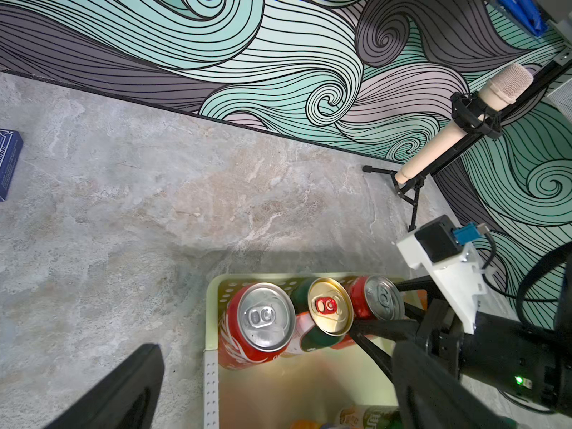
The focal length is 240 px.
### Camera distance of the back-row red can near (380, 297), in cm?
26.6 cm

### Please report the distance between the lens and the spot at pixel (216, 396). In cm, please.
18.8 cm

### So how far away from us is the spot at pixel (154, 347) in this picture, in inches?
3.5 in

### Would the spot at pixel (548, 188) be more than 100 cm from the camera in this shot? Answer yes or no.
no

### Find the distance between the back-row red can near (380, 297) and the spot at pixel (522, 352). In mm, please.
115 mm

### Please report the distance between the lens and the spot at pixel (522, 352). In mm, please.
208 mm

